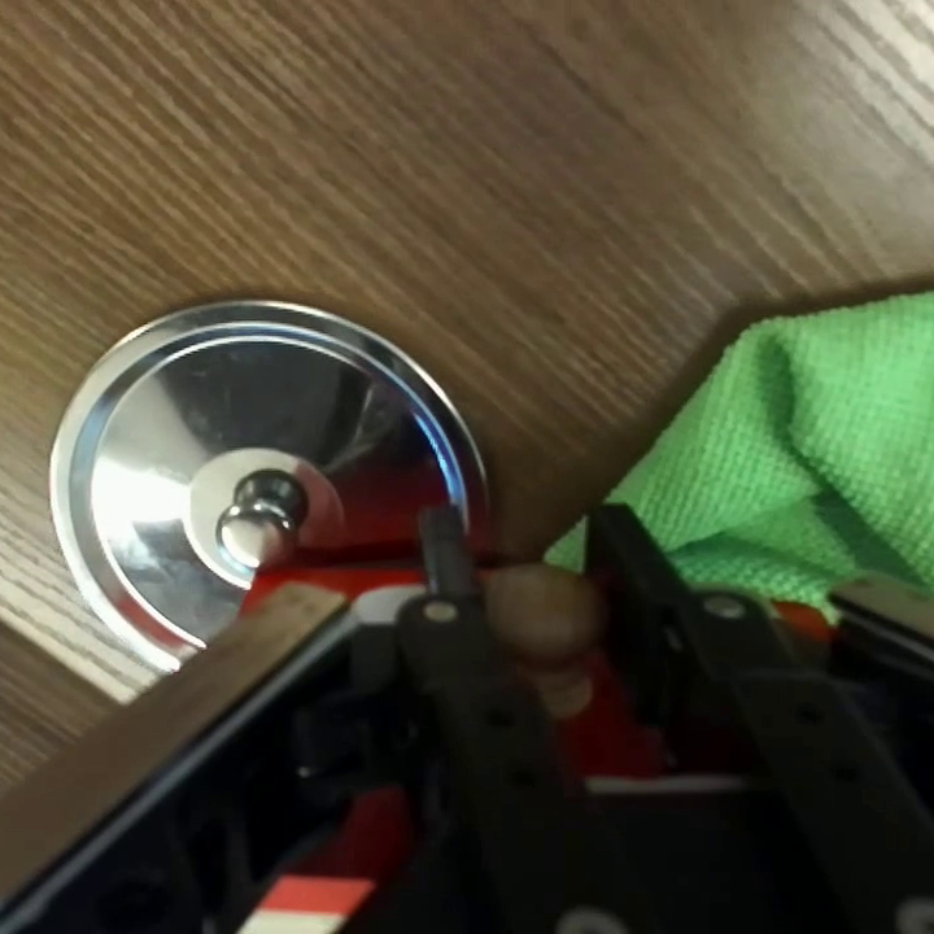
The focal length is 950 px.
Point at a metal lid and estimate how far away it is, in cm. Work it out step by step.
Pixel: (265, 443)
Opposite edges: (183, 311), (294, 553)
Size in the image = √((294 − 183)² + (553 − 311)²) = 266 px
Real size ≈ 5.9 cm
Distance from the camera = focal length × real size ÷ size in the image = 950 × 5.9 ÷ 266 = 21.1 cm
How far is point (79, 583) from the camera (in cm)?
22.8
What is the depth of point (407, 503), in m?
0.21
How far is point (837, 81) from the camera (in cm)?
17.0
